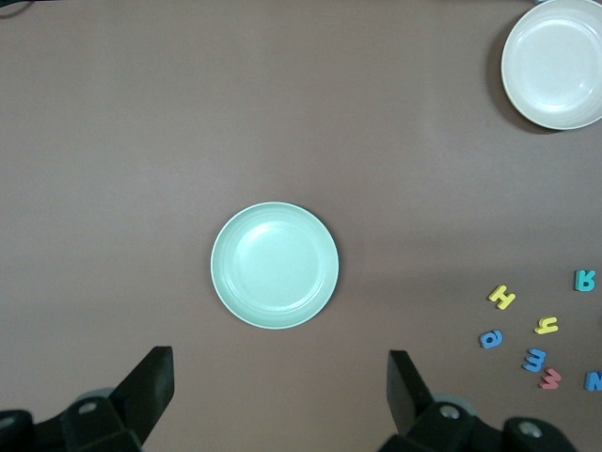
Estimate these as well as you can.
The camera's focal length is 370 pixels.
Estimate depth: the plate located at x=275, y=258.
0.589 meters.

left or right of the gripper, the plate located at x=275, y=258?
Left.

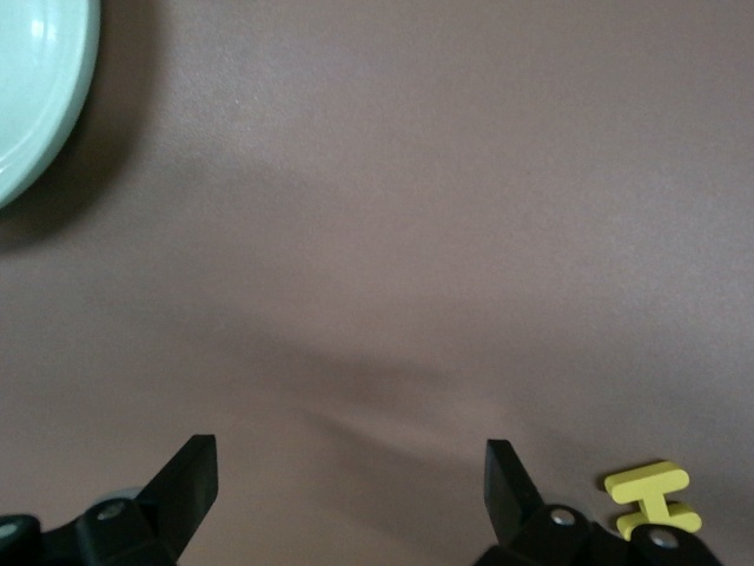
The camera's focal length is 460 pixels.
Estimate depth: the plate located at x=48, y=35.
0.184 meters.

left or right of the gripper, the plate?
Left.

